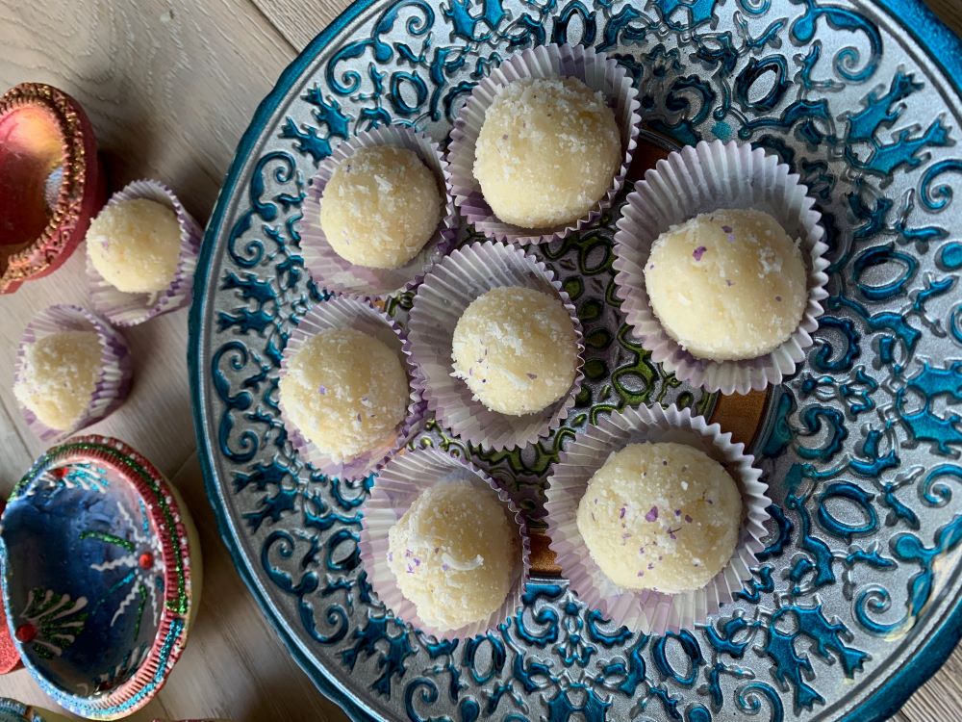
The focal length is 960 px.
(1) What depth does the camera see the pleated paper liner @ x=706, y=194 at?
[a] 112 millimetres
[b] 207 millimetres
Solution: b
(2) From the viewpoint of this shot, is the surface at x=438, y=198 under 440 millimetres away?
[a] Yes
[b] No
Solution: a
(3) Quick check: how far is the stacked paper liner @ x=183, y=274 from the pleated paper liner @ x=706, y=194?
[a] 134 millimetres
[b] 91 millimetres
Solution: a
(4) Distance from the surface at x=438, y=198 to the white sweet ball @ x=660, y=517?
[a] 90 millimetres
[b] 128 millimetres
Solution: a
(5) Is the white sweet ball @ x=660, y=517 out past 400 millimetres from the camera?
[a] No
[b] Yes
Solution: a
